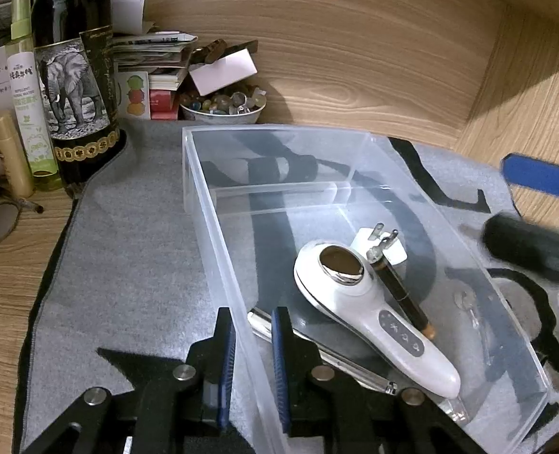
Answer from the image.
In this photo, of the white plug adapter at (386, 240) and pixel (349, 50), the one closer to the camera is the white plug adapter at (386, 240).
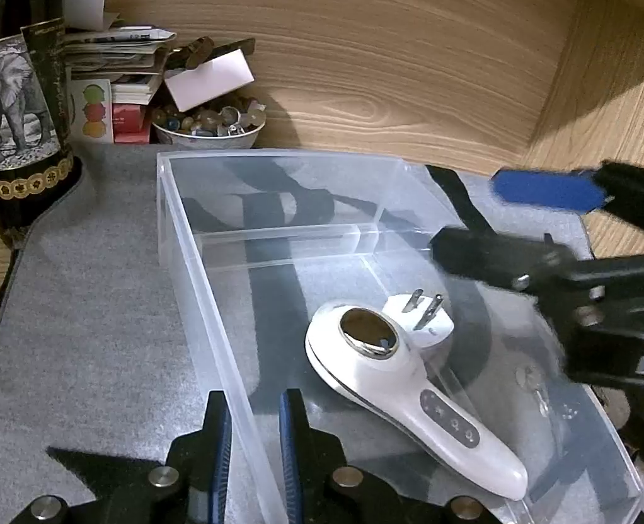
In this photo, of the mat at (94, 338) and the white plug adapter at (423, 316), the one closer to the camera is the mat.
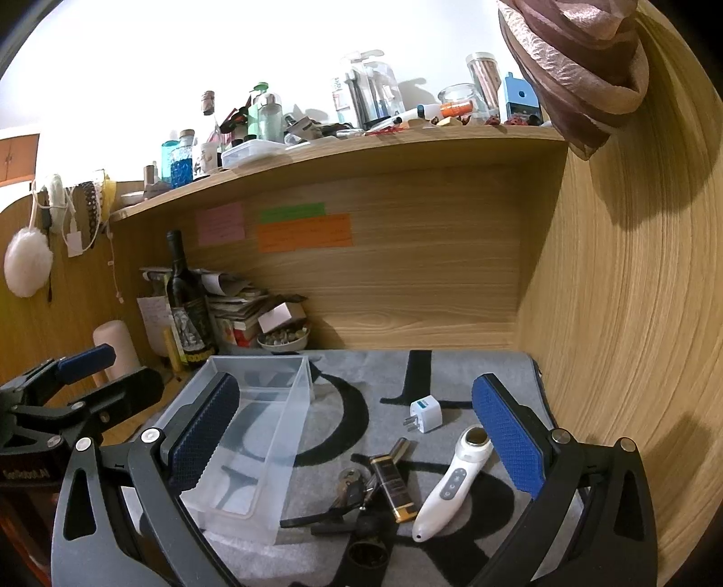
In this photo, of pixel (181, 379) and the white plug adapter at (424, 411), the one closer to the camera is the white plug adapter at (424, 411).
